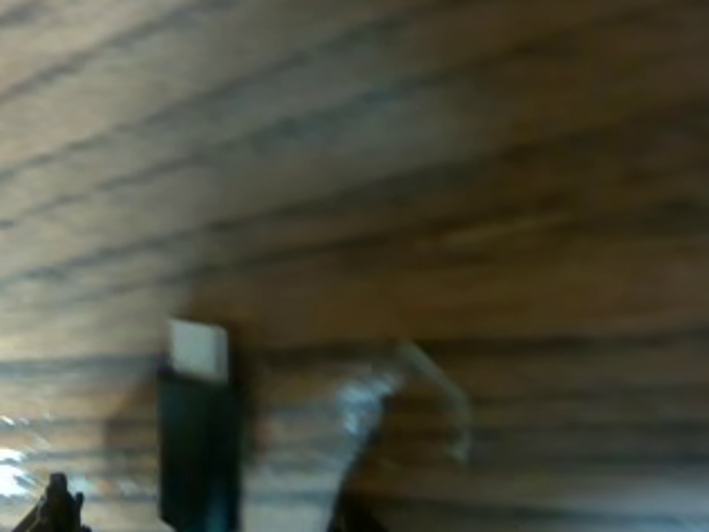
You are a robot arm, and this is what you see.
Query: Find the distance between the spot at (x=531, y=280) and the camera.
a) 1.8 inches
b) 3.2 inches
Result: b)
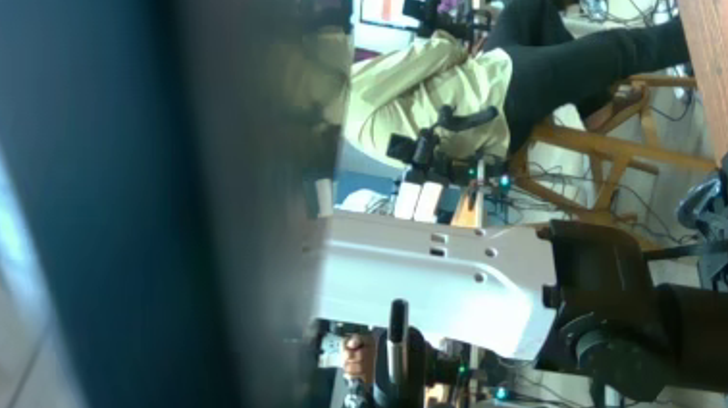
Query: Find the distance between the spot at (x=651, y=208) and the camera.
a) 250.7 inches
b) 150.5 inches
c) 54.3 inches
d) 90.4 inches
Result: d)
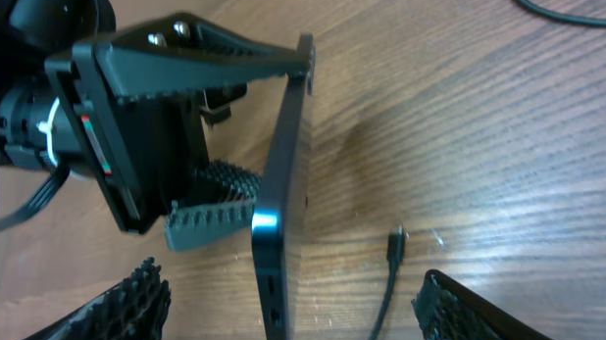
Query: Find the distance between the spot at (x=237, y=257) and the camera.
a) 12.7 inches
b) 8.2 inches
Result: a)
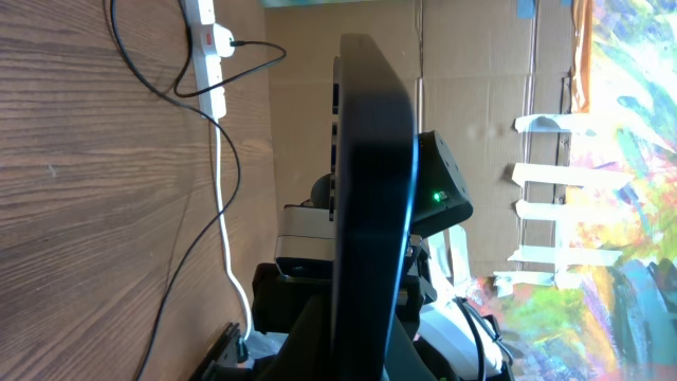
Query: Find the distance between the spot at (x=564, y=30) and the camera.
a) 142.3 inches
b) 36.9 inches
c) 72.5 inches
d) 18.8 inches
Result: b)
